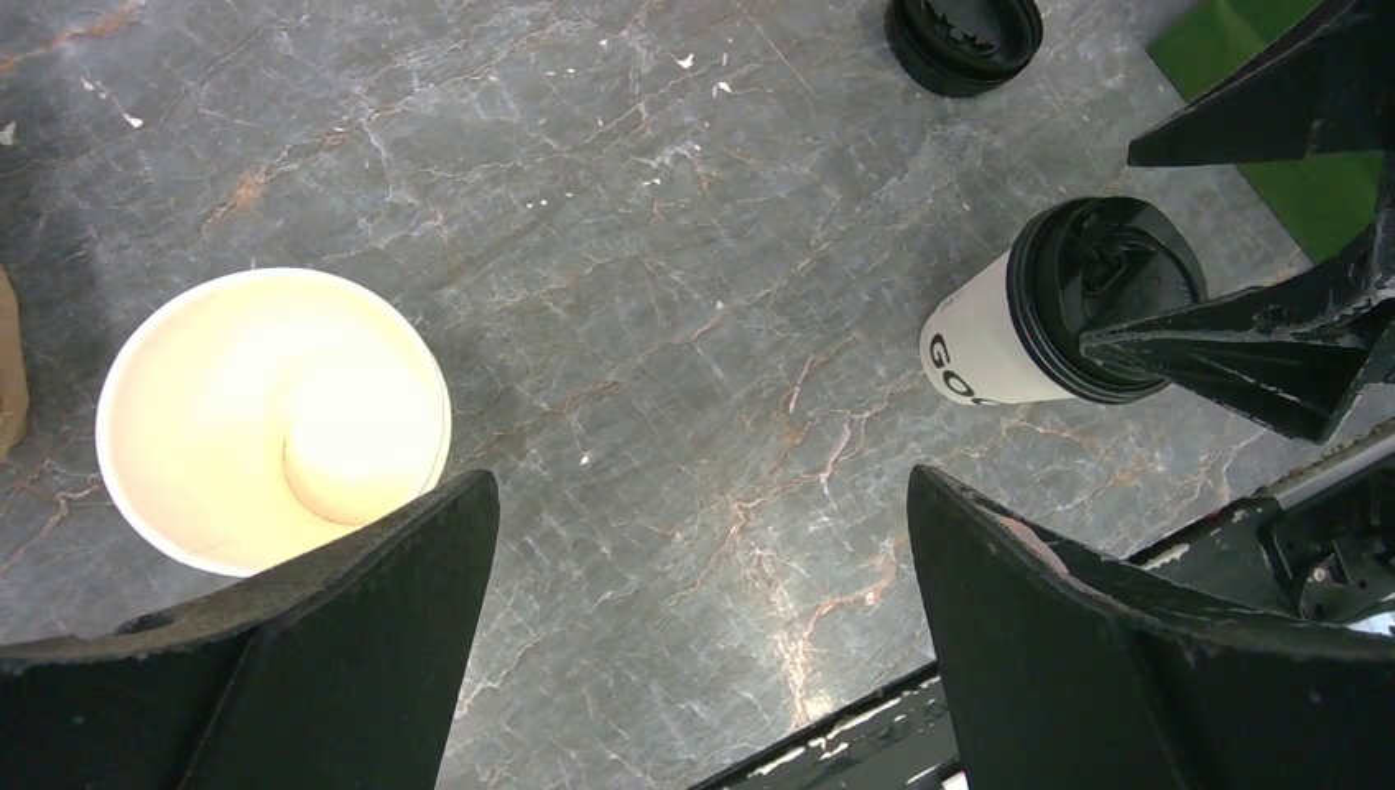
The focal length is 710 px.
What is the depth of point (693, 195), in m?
0.38
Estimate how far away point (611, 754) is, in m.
0.32
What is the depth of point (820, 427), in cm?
37.6
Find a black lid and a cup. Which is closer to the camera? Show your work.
Black lid: pixel (966, 41), depth ≈ 41.6 cm
Cup: pixel (273, 407), depth ≈ 27.1 cm
Comparison: 27.1 < 41.6
Closer to the camera: cup
